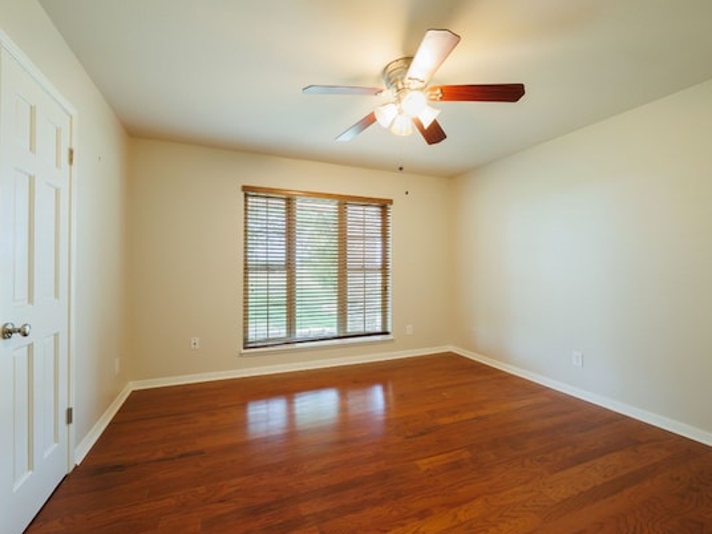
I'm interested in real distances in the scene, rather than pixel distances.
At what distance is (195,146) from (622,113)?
3.85 m

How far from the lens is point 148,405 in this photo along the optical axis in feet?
8.69

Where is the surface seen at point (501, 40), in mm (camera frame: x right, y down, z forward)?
(803, -1254, 1790)

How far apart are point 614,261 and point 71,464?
407 centimetres

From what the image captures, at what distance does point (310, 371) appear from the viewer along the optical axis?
360 cm

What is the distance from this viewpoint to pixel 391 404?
275cm

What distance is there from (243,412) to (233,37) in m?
2.60

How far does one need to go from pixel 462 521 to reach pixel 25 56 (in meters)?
2.88

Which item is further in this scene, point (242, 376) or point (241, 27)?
point (242, 376)

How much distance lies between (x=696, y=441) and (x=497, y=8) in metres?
3.02

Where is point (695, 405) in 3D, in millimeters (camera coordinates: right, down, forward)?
(2370, 973, 2254)

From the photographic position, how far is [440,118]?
271 centimetres

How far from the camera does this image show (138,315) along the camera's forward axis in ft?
9.92

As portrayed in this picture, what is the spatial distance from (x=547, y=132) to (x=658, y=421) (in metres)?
2.55

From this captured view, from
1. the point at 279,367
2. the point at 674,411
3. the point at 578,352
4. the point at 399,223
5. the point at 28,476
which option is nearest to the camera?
the point at 28,476

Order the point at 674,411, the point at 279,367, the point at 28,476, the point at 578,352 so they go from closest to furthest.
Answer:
the point at 28,476, the point at 674,411, the point at 578,352, the point at 279,367

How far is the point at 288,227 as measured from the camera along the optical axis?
3.64 m

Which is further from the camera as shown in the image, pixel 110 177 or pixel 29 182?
pixel 110 177

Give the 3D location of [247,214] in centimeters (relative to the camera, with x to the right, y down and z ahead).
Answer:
(-119, -57, 346)

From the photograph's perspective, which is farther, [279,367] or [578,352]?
[279,367]

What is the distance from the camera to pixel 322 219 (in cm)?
380

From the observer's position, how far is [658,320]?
2.44m

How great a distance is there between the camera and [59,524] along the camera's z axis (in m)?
1.42
